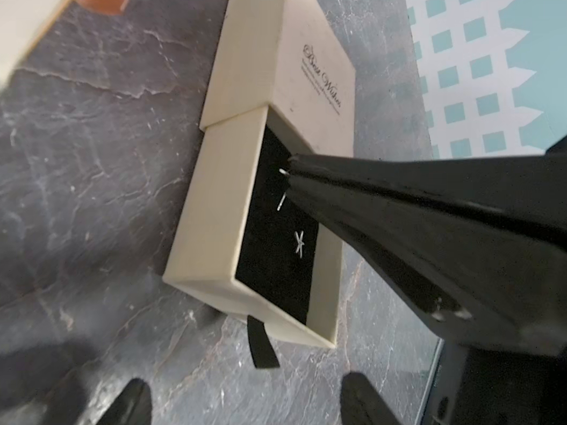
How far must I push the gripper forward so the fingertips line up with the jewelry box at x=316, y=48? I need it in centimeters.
11.7 cm

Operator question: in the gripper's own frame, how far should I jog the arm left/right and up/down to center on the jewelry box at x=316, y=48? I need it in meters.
right: 0.034 m / up: 0.069 m

